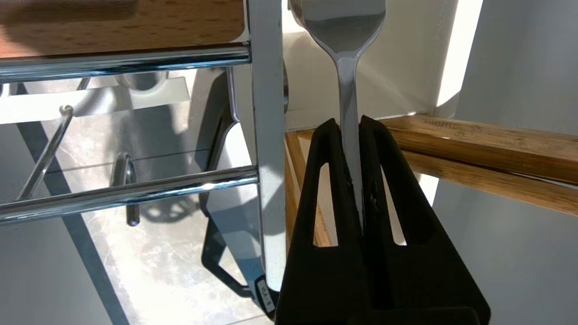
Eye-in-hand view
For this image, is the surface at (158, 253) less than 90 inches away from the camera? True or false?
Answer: True.
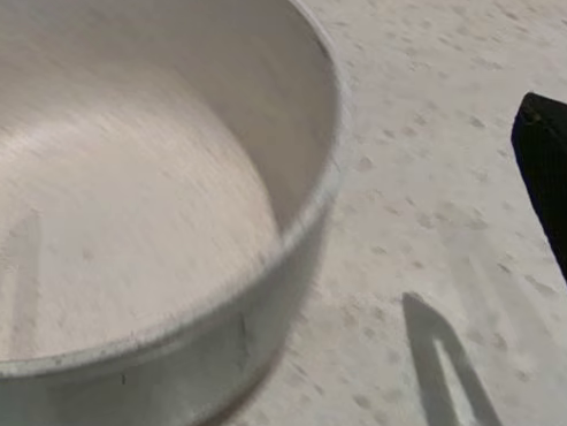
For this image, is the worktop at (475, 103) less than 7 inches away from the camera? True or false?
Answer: False.
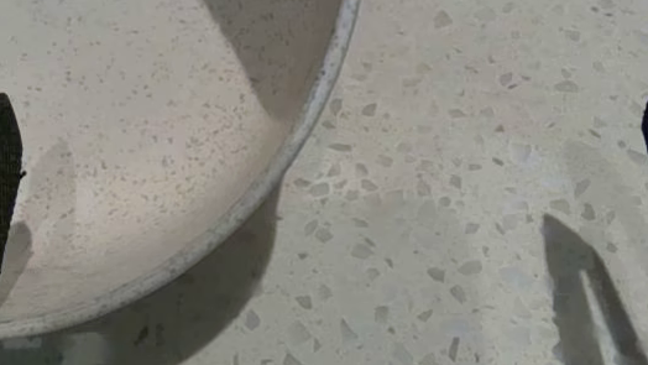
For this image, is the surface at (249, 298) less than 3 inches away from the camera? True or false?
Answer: False.
